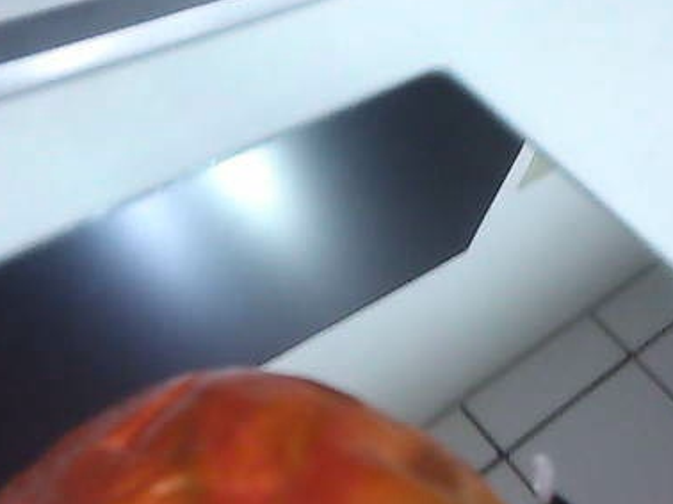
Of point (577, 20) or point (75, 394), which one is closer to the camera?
point (75, 394)

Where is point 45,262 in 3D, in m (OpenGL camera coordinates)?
(-0.061, -0.002, -0.171)

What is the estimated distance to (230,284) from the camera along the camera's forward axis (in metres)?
0.175

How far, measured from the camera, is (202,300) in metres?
0.172

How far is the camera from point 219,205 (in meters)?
0.188

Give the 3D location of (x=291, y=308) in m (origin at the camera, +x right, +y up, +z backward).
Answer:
(-0.010, -0.012, -0.174)

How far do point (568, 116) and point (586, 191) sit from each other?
0.034m

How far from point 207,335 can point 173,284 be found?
0.048 feet

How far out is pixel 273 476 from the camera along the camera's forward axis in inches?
3.11

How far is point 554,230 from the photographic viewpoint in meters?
0.202

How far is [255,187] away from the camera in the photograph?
192 mm

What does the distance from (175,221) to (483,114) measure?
0.091 metres

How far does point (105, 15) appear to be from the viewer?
0.216 m

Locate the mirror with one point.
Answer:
[107,314]

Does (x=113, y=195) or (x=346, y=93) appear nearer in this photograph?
(x=113, y=195)

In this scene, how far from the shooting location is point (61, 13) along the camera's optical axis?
0.215 meters

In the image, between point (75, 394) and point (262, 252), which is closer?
point (75, 394)

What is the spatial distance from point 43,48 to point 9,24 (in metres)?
0.013
